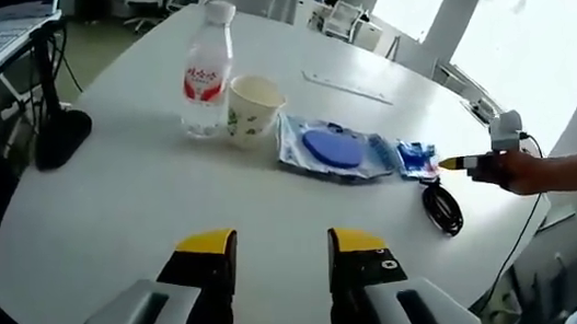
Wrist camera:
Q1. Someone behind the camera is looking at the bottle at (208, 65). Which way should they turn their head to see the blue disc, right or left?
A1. Right.

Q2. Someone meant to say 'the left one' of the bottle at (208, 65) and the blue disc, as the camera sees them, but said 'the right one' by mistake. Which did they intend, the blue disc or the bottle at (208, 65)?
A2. The bottle.

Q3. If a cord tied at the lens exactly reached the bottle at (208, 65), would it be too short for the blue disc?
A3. Yes.

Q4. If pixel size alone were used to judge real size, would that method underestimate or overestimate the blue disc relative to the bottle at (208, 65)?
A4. Underestimate.

